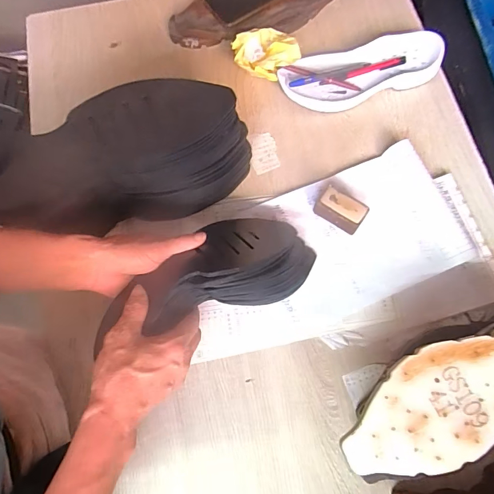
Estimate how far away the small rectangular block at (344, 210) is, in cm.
53.5
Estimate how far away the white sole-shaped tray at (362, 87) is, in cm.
61.1
